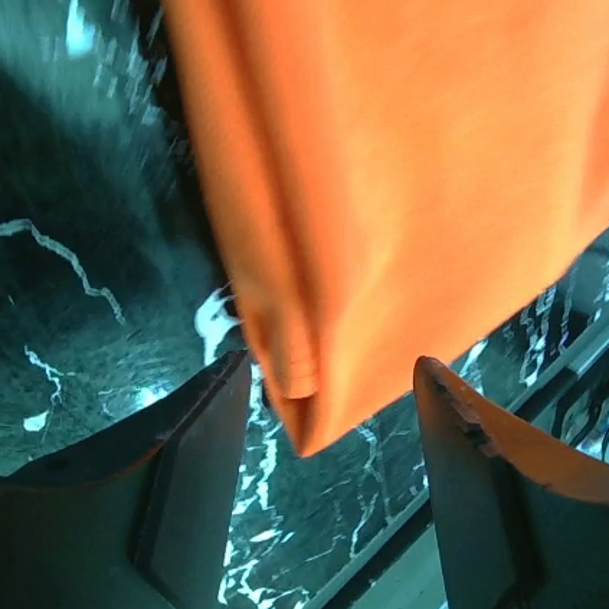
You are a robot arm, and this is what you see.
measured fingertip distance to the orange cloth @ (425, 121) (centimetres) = 7.5
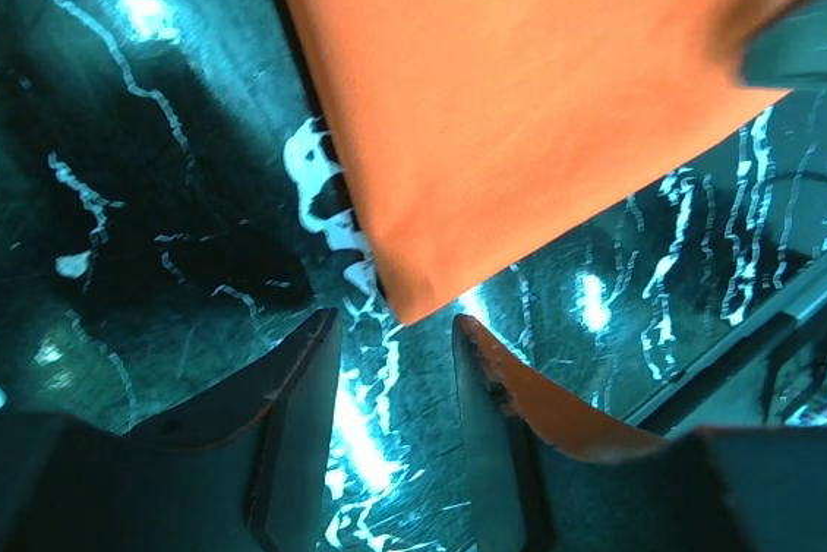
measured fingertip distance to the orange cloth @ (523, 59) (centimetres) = 7.7
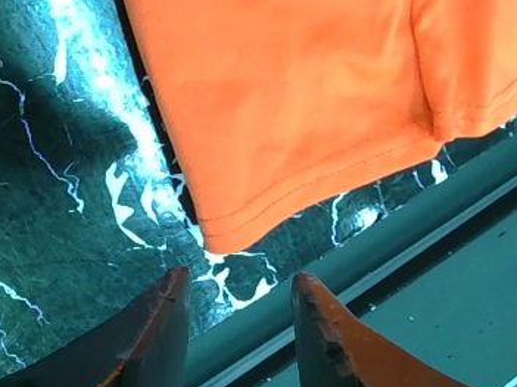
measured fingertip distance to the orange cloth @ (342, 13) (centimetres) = 11.8
